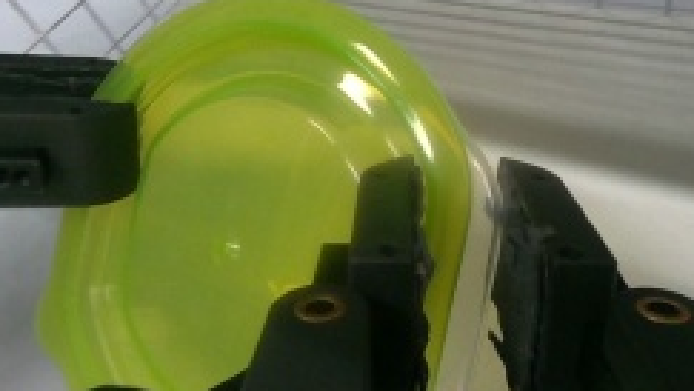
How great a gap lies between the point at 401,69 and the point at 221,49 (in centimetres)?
4.7

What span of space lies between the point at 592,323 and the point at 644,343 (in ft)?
0.036

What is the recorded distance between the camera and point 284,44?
0.135m

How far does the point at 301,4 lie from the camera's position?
13.3cm

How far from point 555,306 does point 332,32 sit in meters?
0.074

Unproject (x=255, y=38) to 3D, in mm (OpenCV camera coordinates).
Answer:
(-20, -35, 138)

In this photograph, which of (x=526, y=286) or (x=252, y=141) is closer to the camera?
(x=526, y=286)

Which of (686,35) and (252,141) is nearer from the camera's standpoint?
(252,141)

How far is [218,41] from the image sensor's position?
0.142m

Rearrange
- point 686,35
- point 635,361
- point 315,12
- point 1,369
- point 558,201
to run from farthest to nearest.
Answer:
point 1,369 → point 686,35 → point 315,12 → point 558,201 → point 635,361

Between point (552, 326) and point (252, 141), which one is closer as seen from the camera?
point (552, 326)

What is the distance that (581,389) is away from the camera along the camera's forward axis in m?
0.078

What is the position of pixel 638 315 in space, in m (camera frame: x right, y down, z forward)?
(0.034, 0.014, 0.069)

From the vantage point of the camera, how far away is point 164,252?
0.461ft

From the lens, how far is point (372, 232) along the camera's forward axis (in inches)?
3.21

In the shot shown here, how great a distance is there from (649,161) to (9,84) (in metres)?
0.170

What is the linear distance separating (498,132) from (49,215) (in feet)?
0.633

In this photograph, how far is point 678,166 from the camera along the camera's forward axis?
176mm

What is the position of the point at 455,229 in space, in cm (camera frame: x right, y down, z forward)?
(1.8, 0.5, 9.9)

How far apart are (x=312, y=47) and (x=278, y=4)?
0.014 meters

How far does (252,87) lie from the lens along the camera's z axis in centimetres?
14.0

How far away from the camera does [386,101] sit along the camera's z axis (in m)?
0.117

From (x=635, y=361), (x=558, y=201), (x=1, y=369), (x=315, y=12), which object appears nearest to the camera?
(x=635, y=361)
